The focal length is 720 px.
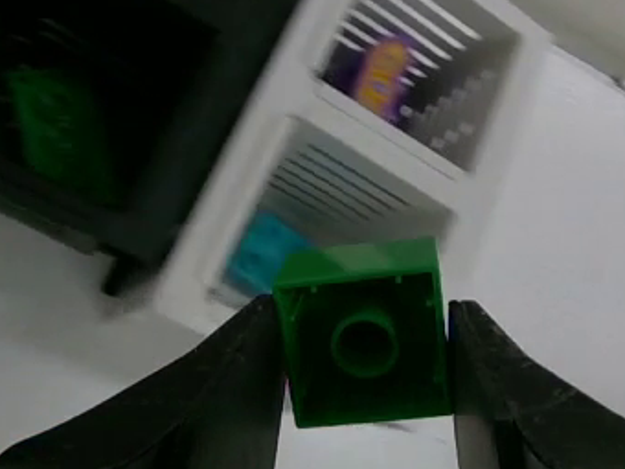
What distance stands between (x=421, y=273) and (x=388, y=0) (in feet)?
0.73

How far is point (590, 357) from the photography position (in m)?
0.46

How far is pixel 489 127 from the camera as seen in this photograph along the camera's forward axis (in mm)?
296

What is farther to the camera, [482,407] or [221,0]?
[221,0]

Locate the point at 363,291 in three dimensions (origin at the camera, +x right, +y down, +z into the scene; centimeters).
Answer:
(1.0, 1.1, 14.2)

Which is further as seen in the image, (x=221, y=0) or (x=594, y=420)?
(x=221, y=0)

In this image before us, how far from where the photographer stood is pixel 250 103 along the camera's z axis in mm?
260

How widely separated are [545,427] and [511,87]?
249mm

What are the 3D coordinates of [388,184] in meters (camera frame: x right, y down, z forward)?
(0.031, -0.020, 0.286)

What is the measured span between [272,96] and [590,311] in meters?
0.30

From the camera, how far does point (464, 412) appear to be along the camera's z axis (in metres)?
0.11

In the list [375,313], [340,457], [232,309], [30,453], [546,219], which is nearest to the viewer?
[30,453]

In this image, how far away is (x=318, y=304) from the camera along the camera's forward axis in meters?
0.14

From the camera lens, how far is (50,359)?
13.56 inches

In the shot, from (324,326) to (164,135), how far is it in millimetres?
128

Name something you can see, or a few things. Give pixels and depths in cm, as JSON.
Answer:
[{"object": "black bin", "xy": [2, 179], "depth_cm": 22.9}, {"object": "white bin", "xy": [499, 133], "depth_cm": 29.7}, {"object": "green brick", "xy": [361, 335], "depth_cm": 14.3}]

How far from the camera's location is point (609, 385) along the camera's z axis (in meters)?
0.46

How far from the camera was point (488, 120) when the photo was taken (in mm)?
299
